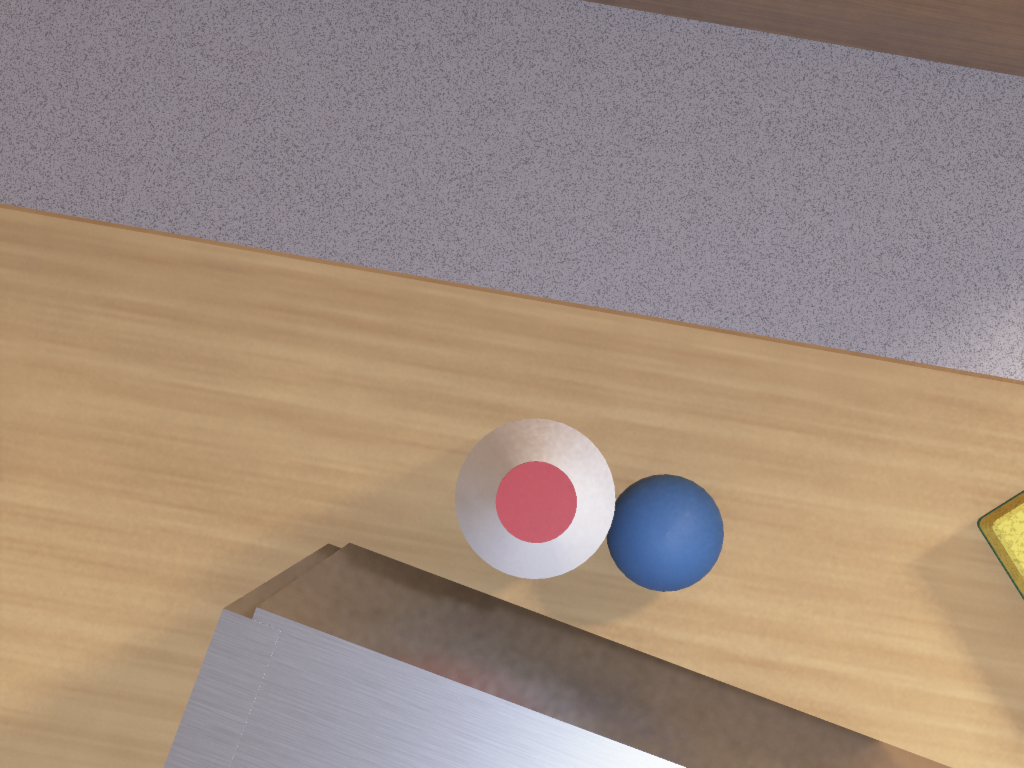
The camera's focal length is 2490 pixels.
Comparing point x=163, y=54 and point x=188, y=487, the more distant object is point x=163, y=54.
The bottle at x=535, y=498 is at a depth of 92 centimetres.
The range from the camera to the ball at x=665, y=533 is 103 centimetres.
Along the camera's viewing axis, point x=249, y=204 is 186 centimetres out.
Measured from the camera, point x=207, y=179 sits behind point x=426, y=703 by 118 centimetres.
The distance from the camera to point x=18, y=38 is 187 centimetres.
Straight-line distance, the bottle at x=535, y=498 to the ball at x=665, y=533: 13 centimetres.
